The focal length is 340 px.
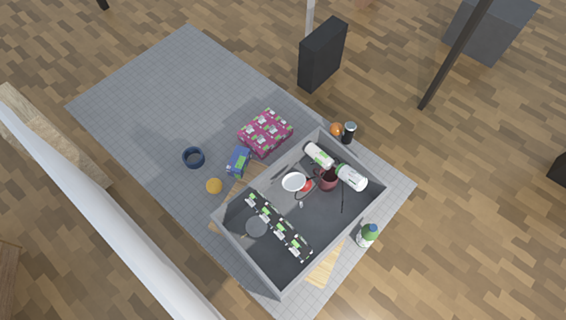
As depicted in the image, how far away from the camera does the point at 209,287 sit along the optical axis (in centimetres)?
190.6

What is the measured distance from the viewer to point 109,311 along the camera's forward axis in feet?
6.067

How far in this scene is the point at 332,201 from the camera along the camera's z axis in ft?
4.850

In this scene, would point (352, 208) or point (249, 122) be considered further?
point (249, 122)

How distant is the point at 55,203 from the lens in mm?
2144

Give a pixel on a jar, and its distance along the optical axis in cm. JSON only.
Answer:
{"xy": [351, 177], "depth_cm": 133.6}

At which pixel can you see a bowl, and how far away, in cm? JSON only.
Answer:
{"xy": [294, 181], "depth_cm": 141.3}

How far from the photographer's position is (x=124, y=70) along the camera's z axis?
1.842 metres

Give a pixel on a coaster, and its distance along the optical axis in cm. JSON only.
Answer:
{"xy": [255, 227], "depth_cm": 141.9}

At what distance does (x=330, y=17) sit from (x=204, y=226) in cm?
167.7

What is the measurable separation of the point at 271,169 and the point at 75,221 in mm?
1476

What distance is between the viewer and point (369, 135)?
237.3 centimetres

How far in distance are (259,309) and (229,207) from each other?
82.1 cm

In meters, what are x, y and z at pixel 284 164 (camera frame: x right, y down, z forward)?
(0.004, 0.019, 1.439)

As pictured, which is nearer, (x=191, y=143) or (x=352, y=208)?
(x=352, y=208)

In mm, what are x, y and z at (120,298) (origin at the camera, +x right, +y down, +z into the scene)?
(-911, 776, 1879)

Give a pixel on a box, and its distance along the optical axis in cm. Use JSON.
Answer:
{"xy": [279, 225], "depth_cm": 117.3}

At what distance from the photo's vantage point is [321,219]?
4.726 feet

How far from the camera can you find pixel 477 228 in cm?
206.0

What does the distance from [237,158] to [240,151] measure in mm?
40

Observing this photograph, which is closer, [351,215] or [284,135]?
[351,215]
